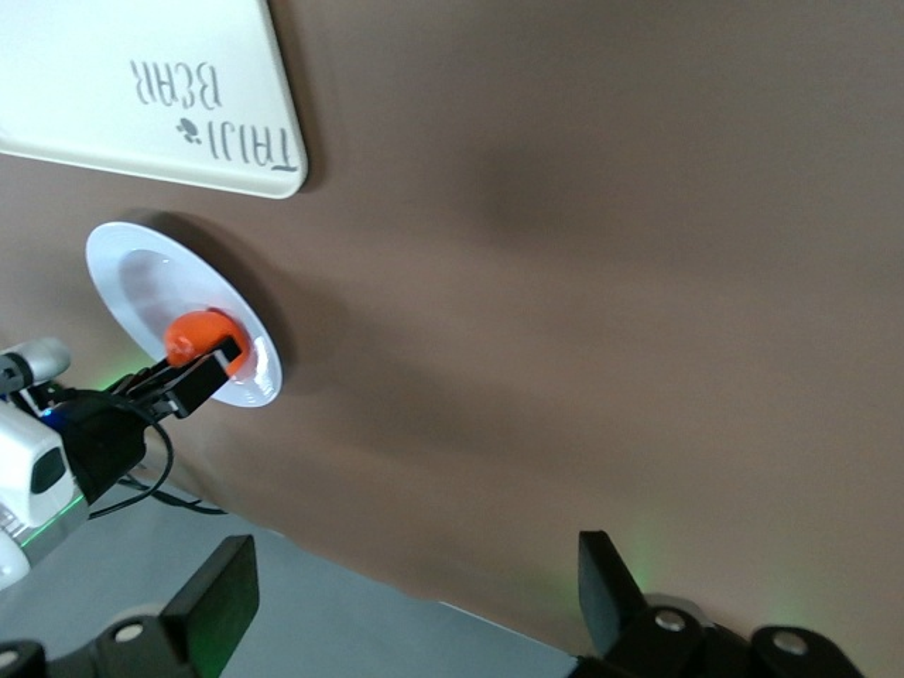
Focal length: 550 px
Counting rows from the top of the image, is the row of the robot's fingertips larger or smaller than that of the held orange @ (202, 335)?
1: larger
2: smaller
1: larger
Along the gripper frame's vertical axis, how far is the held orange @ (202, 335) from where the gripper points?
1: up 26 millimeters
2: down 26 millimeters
1: up 26 millimeters
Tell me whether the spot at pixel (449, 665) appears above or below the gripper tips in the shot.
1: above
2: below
2: below
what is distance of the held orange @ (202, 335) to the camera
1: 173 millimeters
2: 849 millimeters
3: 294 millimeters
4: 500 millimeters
4: 500 millimeters
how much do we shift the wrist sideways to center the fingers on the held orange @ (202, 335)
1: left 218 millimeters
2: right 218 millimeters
1: left 218 millimeters
